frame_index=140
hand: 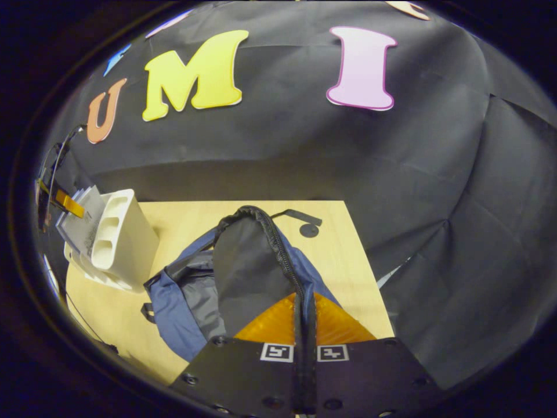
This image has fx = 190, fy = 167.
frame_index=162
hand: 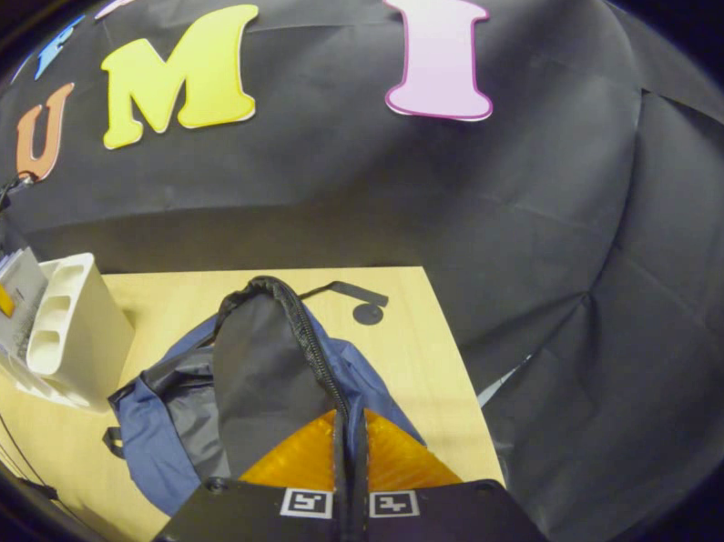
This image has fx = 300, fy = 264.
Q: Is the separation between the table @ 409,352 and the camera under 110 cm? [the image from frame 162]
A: yes
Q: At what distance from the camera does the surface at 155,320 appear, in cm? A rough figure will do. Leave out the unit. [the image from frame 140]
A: 29
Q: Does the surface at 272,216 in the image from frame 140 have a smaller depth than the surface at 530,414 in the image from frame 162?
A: yes
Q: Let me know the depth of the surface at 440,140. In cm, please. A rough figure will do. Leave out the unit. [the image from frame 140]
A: 38
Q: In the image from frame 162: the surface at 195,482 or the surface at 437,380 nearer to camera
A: surface at 195,482
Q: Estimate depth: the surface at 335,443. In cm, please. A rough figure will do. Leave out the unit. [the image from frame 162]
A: 10
